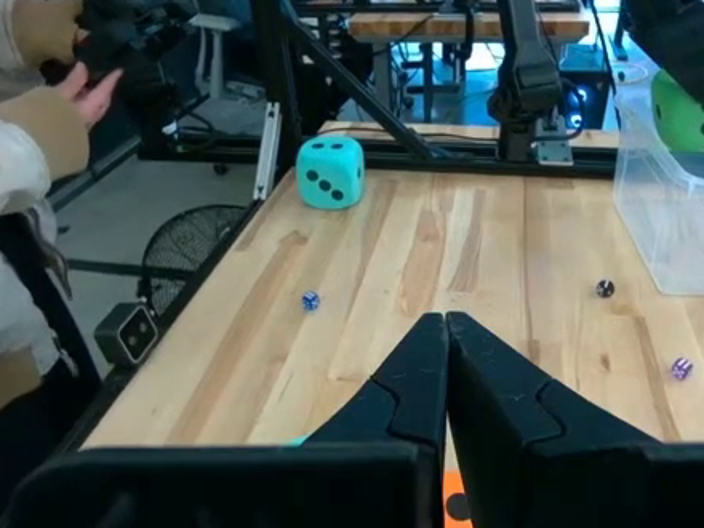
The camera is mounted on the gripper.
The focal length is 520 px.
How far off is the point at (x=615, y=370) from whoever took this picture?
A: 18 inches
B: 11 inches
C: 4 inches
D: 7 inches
A

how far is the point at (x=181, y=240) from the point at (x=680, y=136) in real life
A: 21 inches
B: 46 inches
B

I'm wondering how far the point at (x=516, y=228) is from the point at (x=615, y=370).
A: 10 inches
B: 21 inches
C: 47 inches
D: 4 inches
A

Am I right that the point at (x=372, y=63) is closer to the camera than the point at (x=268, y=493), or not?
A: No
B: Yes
A

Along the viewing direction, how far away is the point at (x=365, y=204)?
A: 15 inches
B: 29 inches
B

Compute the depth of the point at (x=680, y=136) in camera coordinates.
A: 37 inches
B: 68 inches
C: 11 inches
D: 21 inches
D

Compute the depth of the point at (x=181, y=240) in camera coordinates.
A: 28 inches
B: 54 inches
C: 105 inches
B

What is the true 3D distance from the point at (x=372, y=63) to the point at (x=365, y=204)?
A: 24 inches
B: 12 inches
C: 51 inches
C

